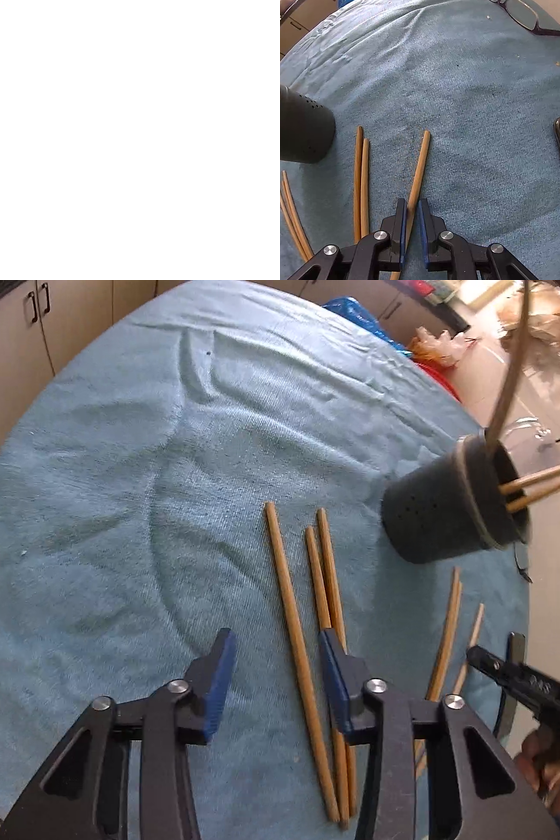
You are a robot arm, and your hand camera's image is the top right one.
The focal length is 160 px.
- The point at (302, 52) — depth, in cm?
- Around 26.5 cm.
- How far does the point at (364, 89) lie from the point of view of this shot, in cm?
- It's 16.6 cm away.
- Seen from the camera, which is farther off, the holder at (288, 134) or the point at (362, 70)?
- The point at (362, 70) lies farther out.
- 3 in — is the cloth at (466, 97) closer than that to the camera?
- Nope.
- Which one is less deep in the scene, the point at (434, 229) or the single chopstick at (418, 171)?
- Looks like the point at (434, 229).
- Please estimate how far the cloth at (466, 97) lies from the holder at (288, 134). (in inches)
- Straight line: 6.2 in.
